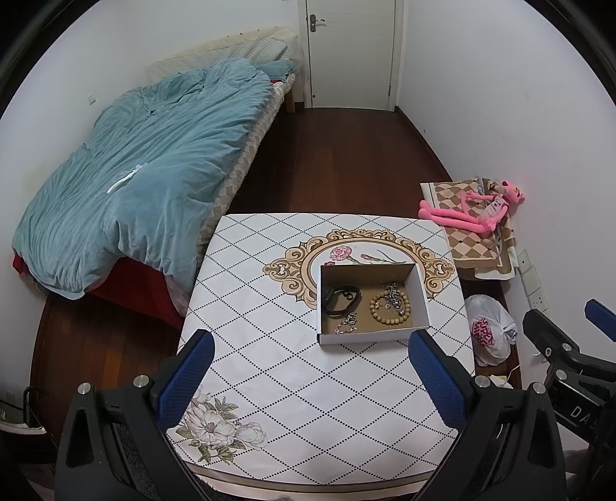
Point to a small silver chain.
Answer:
(347, 323)

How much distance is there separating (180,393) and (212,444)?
356mm

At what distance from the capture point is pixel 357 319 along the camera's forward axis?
1.333 feet

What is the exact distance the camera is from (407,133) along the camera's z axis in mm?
1702

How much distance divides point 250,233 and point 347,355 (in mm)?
339

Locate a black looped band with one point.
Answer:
[342, 300]

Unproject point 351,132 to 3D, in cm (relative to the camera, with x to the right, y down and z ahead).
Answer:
(33.6, -104.6, 168.6)

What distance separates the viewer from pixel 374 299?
42.2cm

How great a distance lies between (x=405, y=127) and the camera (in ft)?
5.83

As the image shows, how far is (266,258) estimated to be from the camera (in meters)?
0.49

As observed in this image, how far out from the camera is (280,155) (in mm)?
1512

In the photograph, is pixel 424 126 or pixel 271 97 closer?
pixel 271 97

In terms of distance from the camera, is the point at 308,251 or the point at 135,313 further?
the point at 135,313

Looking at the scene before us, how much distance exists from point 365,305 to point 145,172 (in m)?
0.57

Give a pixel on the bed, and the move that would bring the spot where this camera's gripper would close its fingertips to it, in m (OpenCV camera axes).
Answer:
[131,181], offset (-0.414, -0.220, 0.276)

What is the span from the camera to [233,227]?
0.54 meters

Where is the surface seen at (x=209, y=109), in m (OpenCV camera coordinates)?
(-0.400, -0.604, 0.733)

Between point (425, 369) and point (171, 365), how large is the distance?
104mm

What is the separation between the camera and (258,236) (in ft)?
1.72

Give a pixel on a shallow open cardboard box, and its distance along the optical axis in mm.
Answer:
(370, 337), 346 mm

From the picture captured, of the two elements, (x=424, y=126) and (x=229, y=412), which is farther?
(x=424, y=126)
